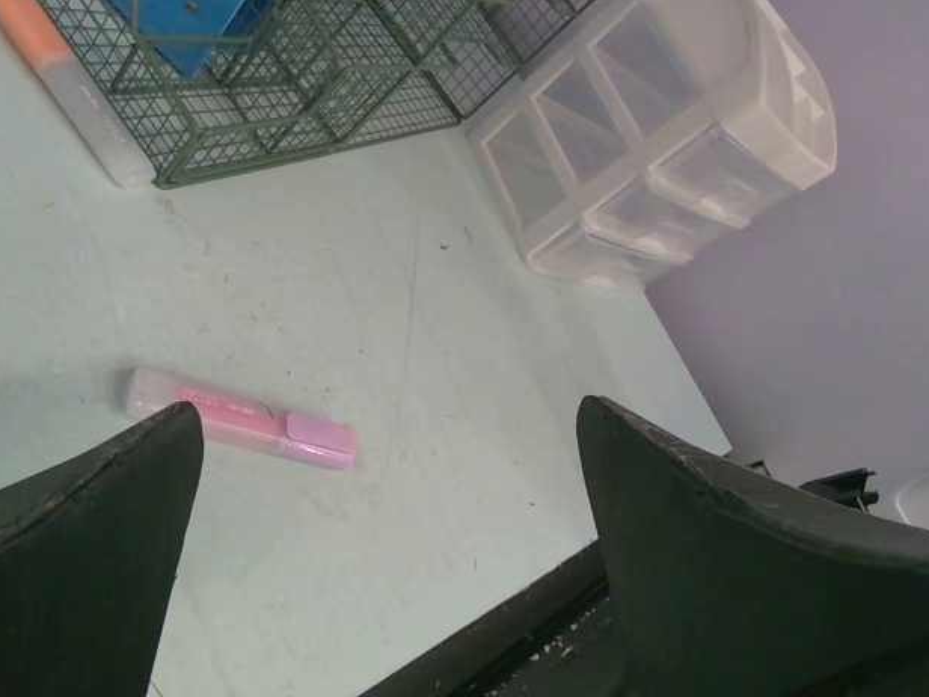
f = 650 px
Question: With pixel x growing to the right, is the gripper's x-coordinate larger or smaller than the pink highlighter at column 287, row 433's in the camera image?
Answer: larger

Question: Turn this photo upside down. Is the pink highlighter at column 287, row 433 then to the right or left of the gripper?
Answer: right

